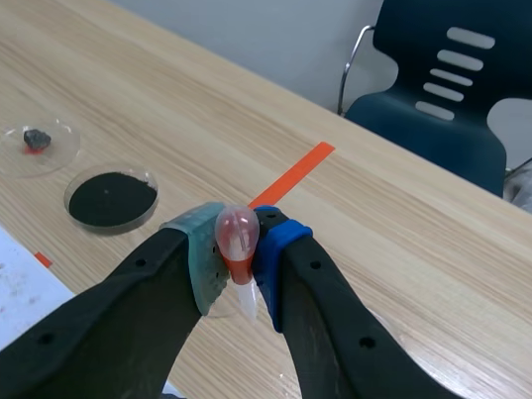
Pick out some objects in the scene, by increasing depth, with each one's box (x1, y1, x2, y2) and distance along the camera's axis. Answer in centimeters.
1. clear petri dish: [207, 280, 241, 319]; 33.4 cm
2. clear petri dish: [367, 307, 405, 348]; 33.9 cm
3. petri dish with black powder: [64, 164, 159, 234]; 39.1 cm
4. dark gray rock: [24, 129, 52, 150]; 41.4 cm
5. orange tape strip: [249, 142, 335, 209]; 48.4 cm

